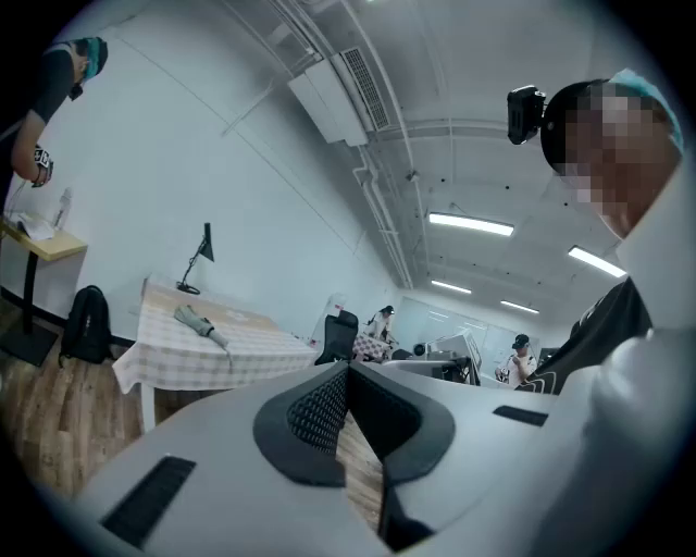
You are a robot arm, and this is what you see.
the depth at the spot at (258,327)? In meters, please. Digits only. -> 1.046
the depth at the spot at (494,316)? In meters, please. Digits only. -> 4.097
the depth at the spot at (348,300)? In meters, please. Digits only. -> 3.283
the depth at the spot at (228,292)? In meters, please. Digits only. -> 1.441
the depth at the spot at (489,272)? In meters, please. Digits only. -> 3.867
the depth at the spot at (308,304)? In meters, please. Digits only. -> 2.414
